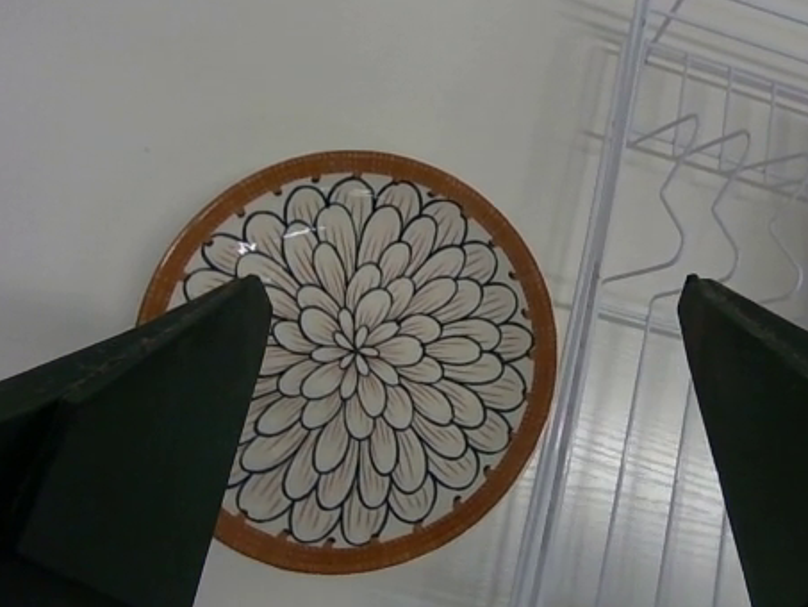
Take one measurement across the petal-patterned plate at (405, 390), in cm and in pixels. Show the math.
True size ≈ 20.5 cm
Edges: (292, 159), (430, 549)
Apparent size = √((430 − 292)² + (549 − 159)²) = 414 px
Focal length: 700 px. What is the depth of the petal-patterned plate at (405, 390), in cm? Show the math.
Depth = focal length × true size ÷ apparent size = 700 × 20.5 ÷ 414 = 34.7 cm
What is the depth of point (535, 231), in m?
0.416
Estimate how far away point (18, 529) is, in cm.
7.3
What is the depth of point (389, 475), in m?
0.354
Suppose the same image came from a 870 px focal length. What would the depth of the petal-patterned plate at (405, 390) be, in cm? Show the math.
Depth = focal length × true size ÷ apparent size = 870 × 20.5 ÷ 414 = 43.1 cm
